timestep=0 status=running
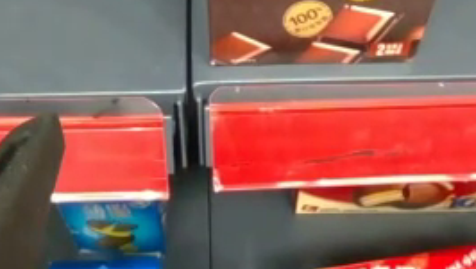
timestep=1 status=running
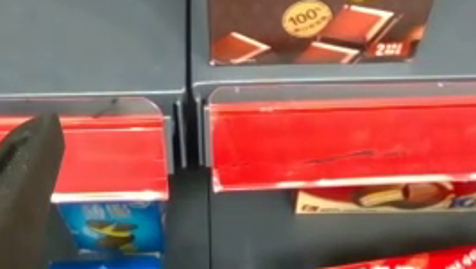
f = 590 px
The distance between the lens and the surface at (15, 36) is 27.1 centimeters.
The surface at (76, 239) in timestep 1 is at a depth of 58.5 centimeters.
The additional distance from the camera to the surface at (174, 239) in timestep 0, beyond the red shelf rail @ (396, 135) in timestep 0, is 38.2 centimeters.
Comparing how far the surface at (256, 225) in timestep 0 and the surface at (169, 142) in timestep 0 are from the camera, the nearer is the surface at (169, 142) in timestep 0.
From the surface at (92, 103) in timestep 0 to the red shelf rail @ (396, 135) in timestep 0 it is 13.2 centimeters.
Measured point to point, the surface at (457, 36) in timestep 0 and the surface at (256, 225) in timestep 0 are 41.3 centimeters apart.
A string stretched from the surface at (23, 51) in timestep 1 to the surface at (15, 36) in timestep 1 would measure 1.1 centimeters.
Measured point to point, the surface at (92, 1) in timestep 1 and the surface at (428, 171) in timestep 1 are 17.7 centimeters apart.
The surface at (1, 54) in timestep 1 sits 26.3 centimeters from the camera.
